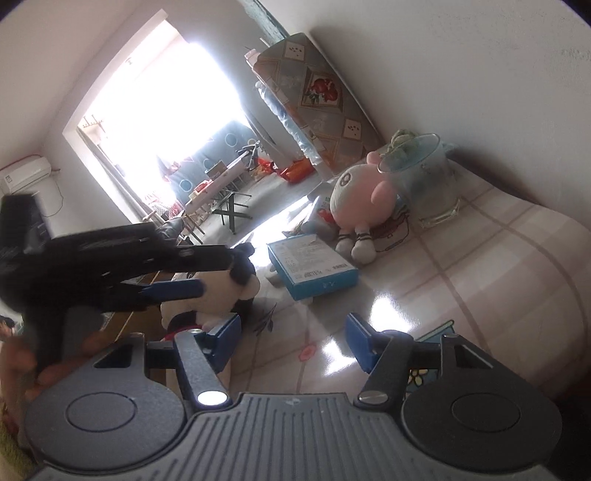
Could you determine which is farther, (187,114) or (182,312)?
(187,114)

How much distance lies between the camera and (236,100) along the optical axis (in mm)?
2343

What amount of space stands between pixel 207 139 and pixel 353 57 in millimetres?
3674

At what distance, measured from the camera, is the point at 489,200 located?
8.73 inches

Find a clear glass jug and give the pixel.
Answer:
[425,185]

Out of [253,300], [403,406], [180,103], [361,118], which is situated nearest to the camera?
[403,406]

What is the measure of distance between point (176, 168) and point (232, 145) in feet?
2.915

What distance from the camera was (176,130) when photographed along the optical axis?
3.343 meters

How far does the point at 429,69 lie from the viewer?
0.808ft

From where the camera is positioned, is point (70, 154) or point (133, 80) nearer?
point (70, 154)

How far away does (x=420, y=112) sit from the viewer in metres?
0.366

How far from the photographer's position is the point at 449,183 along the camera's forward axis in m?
0.234

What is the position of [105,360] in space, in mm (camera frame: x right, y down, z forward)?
(-55, 31, 62)

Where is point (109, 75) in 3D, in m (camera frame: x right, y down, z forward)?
(-2.137, -2.035, 2.148)

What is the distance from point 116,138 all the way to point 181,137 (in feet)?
3.694

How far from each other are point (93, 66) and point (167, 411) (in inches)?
140.78

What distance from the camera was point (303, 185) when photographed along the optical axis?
7.202 feet

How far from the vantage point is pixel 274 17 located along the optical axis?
938 mm
